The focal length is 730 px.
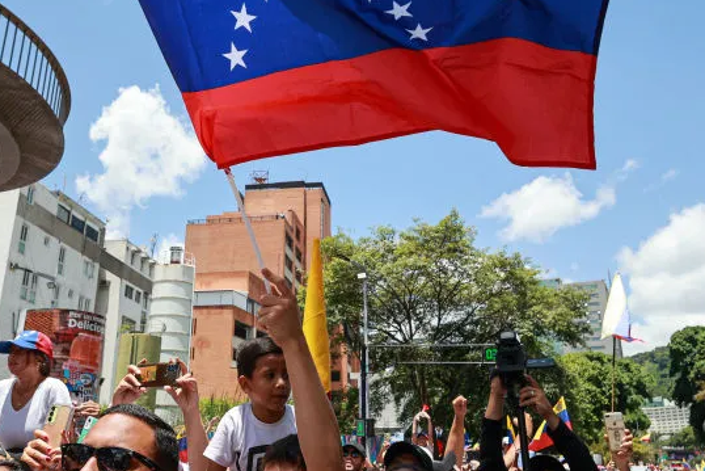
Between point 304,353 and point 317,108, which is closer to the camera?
point 304,353

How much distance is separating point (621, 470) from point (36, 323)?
35.6 m

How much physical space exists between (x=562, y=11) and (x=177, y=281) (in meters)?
52.6

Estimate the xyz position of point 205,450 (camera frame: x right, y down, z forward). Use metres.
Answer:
(-0.81, 1.17, 3.96)

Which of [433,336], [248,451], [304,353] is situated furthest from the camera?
[433,336]

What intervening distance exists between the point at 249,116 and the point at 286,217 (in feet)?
197

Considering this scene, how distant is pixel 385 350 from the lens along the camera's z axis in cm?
3022

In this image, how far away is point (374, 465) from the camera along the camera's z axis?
31.5 feet

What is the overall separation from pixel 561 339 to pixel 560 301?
62.5 inches

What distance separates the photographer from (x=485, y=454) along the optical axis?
4.28m

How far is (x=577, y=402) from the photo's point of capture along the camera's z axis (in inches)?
1291

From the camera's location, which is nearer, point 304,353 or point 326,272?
point 304,353

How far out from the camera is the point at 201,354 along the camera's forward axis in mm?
55861

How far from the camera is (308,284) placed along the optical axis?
3.97 metres

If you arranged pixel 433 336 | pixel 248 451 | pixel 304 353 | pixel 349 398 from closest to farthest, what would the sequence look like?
pixel 304 353
pixel 248 451
pixel 433 336
pixel 349 398

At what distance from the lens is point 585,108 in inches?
166

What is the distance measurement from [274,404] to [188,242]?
59.5m

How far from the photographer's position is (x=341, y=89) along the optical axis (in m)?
4.19

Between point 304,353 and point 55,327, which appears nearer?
point 304,353

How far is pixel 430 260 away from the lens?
29672mm

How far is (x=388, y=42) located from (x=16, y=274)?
40444mm

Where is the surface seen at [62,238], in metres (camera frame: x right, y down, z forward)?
(-18.05, 0.18, 45.25)

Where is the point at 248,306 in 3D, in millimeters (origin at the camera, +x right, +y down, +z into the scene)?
(-8486, 5762, 59258)
